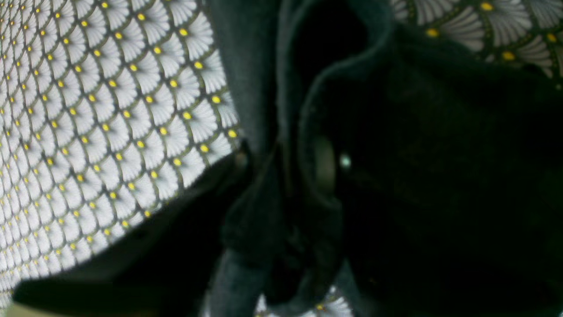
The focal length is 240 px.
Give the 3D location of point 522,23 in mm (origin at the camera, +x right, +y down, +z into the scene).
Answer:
(115, -67, 113)

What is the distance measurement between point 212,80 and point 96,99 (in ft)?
0.359

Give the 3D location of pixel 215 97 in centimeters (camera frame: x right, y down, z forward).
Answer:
(-4.8, -4.3, 16.3)

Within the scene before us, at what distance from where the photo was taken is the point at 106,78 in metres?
0.187

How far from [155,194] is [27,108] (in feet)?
0.529

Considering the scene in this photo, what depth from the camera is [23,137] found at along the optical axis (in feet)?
0.741

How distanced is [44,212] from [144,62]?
7.59 inches

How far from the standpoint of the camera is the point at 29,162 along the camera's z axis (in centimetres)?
22.8

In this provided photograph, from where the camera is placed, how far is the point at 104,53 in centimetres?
18.4

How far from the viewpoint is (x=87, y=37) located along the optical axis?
187mm

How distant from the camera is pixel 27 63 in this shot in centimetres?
21.1

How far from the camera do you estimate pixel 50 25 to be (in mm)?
197

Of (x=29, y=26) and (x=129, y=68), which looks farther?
(x=29, y=26)

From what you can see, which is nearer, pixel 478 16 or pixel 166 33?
pixel 478 16

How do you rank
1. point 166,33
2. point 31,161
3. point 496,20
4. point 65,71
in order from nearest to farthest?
1. point 496,20
2. point 166,33
3. point 65,71
4. point 31,161

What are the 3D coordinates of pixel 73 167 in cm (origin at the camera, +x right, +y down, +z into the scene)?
(-19.1, 0.6, 21.2)

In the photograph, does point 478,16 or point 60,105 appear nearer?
point 478,16

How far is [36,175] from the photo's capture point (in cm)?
22.8

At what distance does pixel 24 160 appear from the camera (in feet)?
0.753

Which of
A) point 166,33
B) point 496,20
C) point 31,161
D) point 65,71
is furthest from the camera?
point 31,161

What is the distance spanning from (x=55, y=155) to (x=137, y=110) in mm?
109

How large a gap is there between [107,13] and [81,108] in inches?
3.12

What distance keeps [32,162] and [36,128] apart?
35 millimetres
